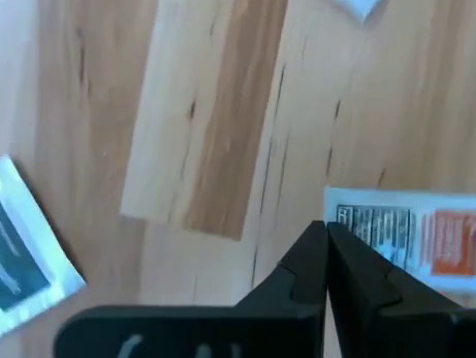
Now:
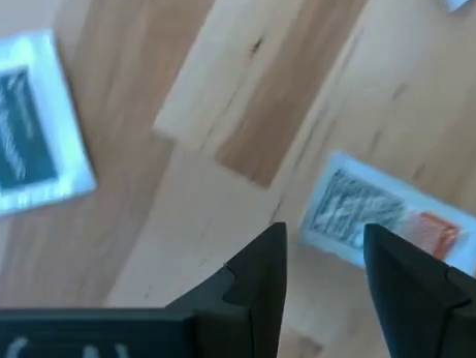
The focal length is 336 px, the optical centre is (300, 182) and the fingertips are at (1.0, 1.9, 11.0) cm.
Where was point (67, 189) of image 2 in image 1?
[60, 292]
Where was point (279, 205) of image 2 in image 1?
[257, 250]
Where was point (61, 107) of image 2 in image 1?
[36, 221]
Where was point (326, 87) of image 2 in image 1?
[268, 126]
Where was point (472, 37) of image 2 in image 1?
[392, 37]
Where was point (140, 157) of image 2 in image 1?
[118, 244]
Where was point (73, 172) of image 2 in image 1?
[61, 276]
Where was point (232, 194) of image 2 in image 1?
[210, 252]
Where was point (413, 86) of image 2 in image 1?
[351, 99]
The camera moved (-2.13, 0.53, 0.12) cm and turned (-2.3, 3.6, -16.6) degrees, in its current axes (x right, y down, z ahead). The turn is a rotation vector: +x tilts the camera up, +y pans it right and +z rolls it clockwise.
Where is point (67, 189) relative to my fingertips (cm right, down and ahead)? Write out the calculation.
Same point in image 1: (60, 292)
Lens distortion: small
With the camera's turn undone = (60, 292) rotated by (2.3, -3.6, 16.6) degrees = (8, 204)
Shift in x = 8 − 67 = -59 px
Pixels from centre = 8 − 300 = -292 px
Depth = (focal length × move right − pixels from centre × move ahead) / shift = (336 × (-2.13) − (-292) × 0.12) / (-59) = (-715.68 − (-35.04)) / (-59) = -680.64 / (-59) = 11.5 cm
Right of the camera = (x − centre x) × depth / focal length = (67 − 300) × 11.5 / 336 = -8.0 cm
Down from the camera = (y − centre y) × depth / focal length = (189 − 182) × 11.5 / 336 = 0.2 cm
Offset = (right, down, depth) − fingertips = (-8.0, 0.2, 11.5) − (1.0, 1.9, 11.0) = (-9.0, -1.7, 0.5) cm
Between the fingers? no
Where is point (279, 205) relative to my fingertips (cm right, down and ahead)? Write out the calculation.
Same point in image 1: (257, 250)
Lens distortion: small
With the camera's turn undone = (257, 250) rotated by (2.3, -3.6, 16.6) degrees = (220, 219)
Shift in x = 220 − 279 = -59 px
Pixels from centre = 220 − 300 = -80 px
Depth = (focal length × move right − pixels from centre × move ahead) / shift = (336 × (-2.13) − (-80) × 0.12) / (-59) = (-715.68 − (-9.6)) / (-59) = -706.08 / (-59) = 12.0 cm
Right of the camera = (x − centre x) × depth / focal length = (279 − 300) × 12.0 / 336 = -0.8 cm
Down from the camera = (y − centre y) × depth / focal length = (205 − 182) × 12.0 / 336 = 0.8 cm
Offset = (right, down, depth) − fingertips = (-0.8, 0.8, 12.0) − (1.0, 1.9, 11.0) = (-1.8, -1.1, 1.0) cm
Between the fingers? maybe
